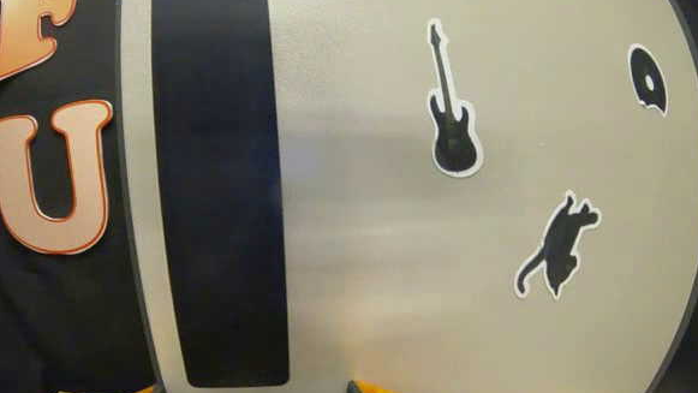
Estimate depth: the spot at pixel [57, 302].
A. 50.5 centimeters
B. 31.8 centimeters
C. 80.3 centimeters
A
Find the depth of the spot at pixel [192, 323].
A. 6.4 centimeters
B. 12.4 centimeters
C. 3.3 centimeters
B
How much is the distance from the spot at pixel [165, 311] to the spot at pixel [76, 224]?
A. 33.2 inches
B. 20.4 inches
B
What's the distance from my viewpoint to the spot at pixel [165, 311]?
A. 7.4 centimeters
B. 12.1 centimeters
B
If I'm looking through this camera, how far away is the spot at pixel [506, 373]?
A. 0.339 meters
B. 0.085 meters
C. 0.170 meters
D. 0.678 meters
C
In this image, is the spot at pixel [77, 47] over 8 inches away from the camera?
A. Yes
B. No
A
